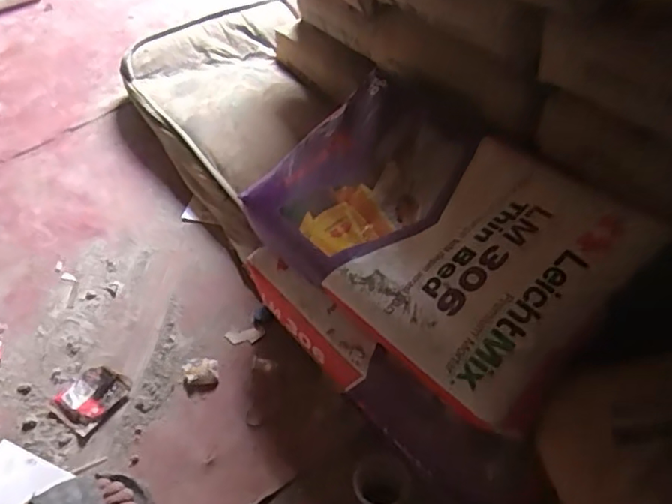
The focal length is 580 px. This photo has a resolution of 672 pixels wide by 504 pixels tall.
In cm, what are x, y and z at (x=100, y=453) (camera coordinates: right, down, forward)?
(-36.4, 31.1, 89.2)

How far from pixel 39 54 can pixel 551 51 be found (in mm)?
1512

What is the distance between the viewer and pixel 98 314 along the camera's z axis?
1.064 m

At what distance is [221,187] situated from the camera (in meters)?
1.148

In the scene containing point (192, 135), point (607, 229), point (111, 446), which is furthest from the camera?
point (192, 135)

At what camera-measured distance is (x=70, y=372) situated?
38.61 inches

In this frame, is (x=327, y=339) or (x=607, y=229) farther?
(x=327, y=339)

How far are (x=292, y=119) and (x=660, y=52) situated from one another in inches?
32.05

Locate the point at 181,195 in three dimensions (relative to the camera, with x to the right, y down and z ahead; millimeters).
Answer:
(-335, -123, 1249)

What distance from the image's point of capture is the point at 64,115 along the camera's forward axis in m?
1.462

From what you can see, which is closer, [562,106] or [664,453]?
[664,453]

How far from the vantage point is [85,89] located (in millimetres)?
1542

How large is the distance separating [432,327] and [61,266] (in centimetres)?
80.3

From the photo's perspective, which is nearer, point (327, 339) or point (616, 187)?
point (616, 187)

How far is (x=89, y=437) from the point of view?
91.2 centimetres

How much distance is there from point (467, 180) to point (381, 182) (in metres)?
0.123

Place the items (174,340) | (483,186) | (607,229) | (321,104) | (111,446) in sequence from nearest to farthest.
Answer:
(607,229) → (483,186) → (111,446) → (174,340) → (321,104)

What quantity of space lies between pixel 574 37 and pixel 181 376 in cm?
76.4

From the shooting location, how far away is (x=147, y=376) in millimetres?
965

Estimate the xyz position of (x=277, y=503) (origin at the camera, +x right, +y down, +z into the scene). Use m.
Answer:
(-0.086, 0.369, 0.846)

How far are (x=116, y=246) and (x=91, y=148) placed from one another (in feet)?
1.168

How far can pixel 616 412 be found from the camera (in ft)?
2.091

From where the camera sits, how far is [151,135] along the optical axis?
1.317 metres
